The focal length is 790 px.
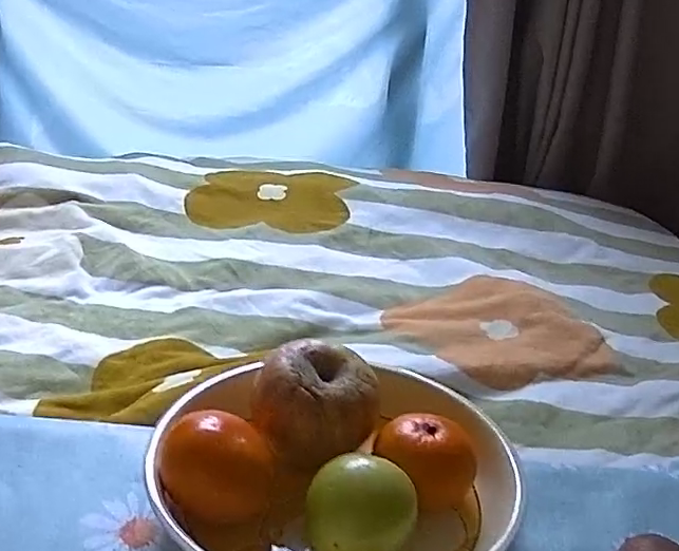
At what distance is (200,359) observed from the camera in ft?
2.832

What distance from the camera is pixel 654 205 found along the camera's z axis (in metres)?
1.581

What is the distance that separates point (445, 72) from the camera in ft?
5.503

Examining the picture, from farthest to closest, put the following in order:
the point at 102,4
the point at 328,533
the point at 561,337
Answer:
1. the point at 102,4
2. the point at 561,337
3. the point at 328,533

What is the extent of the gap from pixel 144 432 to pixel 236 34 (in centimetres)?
131.6

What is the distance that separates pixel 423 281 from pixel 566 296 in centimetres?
20.3

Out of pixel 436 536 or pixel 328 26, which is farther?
pixel 328 26

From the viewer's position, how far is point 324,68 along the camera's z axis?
1.661m

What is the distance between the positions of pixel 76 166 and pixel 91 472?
3.179ft

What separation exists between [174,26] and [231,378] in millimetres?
1326

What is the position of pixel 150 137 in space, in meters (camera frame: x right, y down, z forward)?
(-0.404, -0.314, 1.686)

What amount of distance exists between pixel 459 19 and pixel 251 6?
43.4 cm

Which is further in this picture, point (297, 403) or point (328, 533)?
point (297, 403)

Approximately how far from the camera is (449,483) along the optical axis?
391 mm

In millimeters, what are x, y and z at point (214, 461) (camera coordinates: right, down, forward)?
(-59, 88, 365)

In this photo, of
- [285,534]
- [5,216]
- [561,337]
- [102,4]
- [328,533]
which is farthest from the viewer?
[102,4]

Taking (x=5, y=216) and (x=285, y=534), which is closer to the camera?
(x=285, y=534)

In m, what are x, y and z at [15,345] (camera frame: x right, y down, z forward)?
(-0.381, 0.072, 0.874)

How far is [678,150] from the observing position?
1532 mm

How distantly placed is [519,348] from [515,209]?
419mm

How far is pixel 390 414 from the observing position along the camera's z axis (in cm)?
47.6

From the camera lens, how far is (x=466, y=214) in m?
1.258

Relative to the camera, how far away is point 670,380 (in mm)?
884
